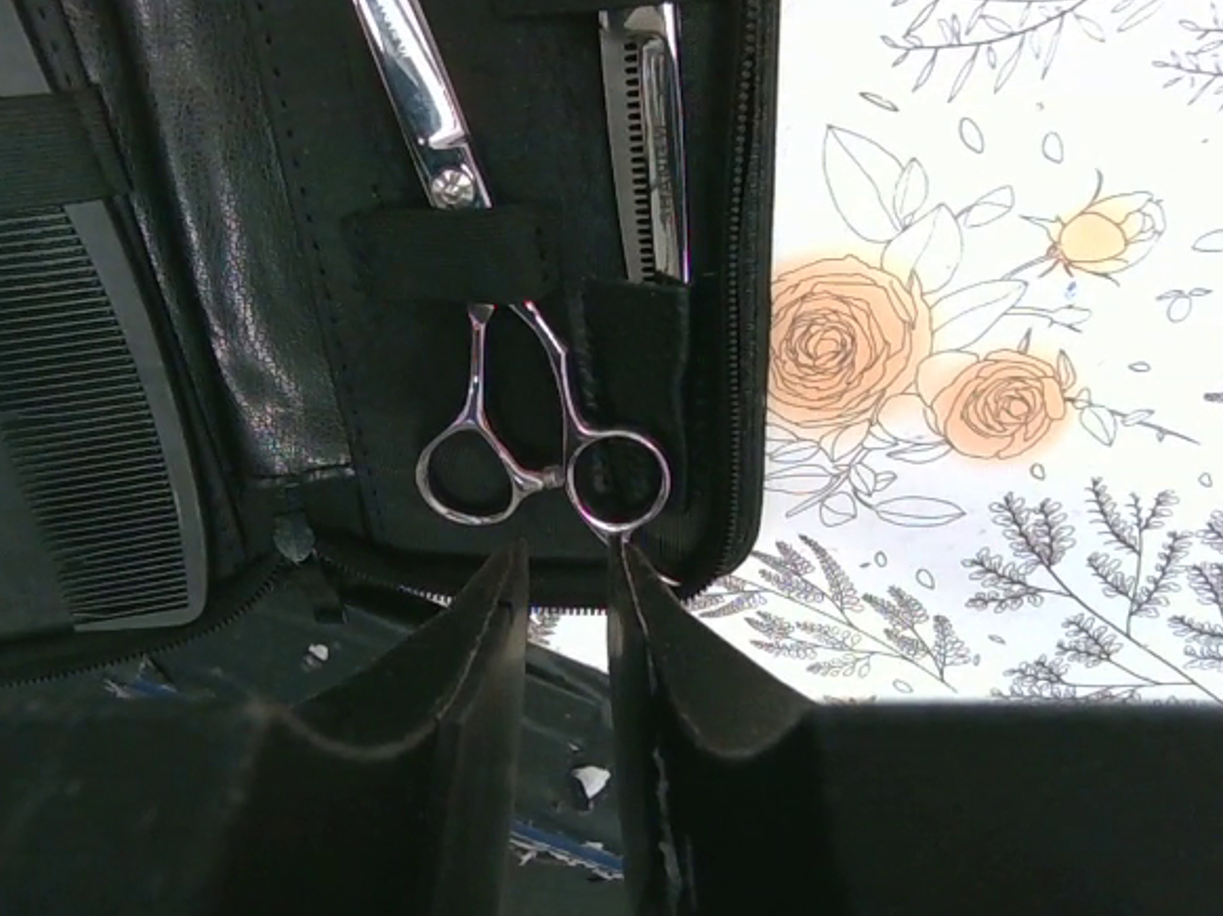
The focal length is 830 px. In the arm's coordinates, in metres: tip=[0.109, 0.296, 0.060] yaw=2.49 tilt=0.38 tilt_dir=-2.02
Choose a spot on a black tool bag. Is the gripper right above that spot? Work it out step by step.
Black tool bag: pixel (188, 288)
Going straight down, the gripper lands at: (582, 466)
Gap right in the image ≈ -0.080 m
Gap up in the image ≈ 0.039 m
Image right, in the arm's axes = (cos(yaw), sin(yaw)) = (cos(2.49), sin(2.49)) = (-0.795, 0.606)
Image up, in the arm's axes = (-sin(yaw), cos(yaw)) = (-0.606, -0.795)
Move = gap right × image right + gap up × image up = -0.080 × (-0.795, 0.606) + 0.039 × (-0.606, -0.795) = (0.040, -0.079) m
Goal = tip + move = (0.109, 0.296) + (0.040, -0.079) = (0.149, 0.217) m
Length of the move = √(0.040² + (-0.079)²) = 0.089 m
Lined up (within 0.02 m)? 0.089 ≥ 0.02, so no
